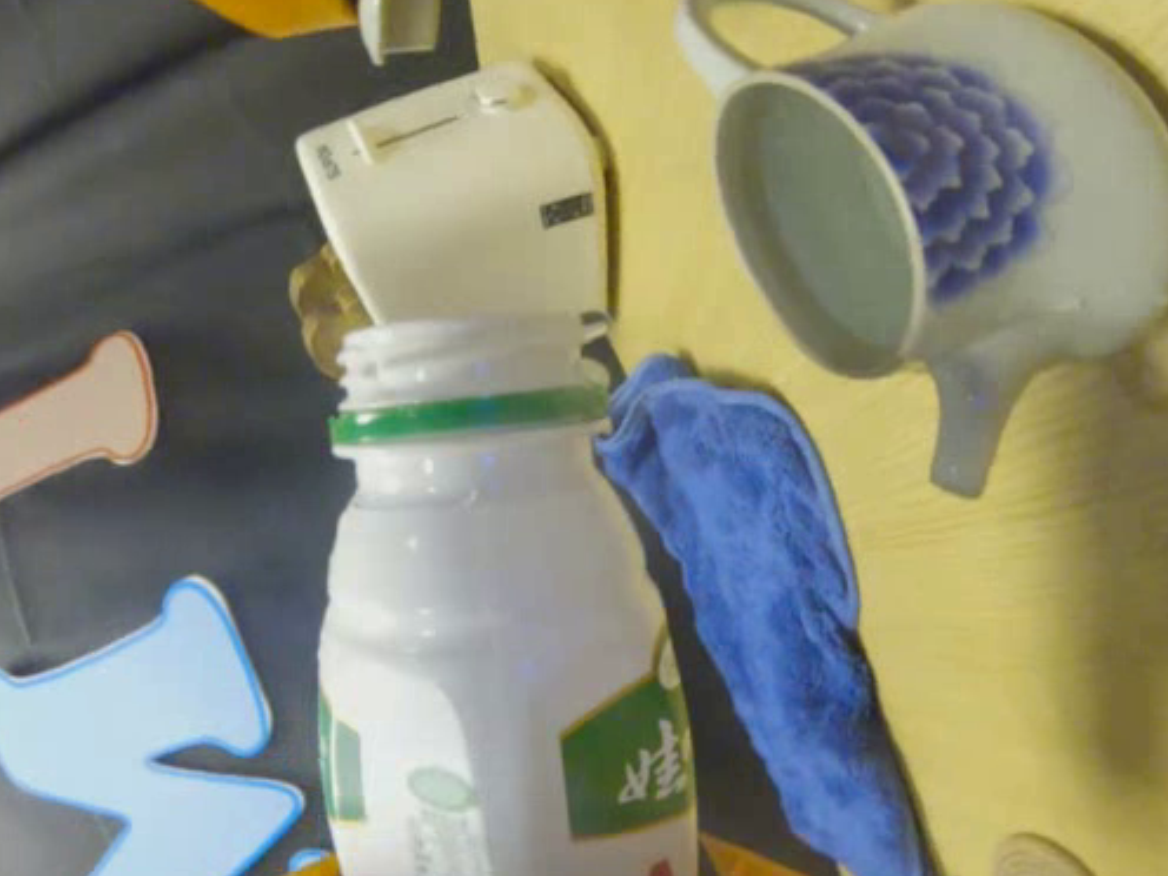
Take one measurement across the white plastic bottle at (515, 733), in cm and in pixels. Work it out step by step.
True size ≈ 5.2 cm
Endpoints: (323, 747), (685, 721)
Apparent size = √((685 - 323)² + (747 - 721)²) = 363 px
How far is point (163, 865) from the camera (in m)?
0.54
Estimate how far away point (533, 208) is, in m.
0.38
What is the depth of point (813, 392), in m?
0.29
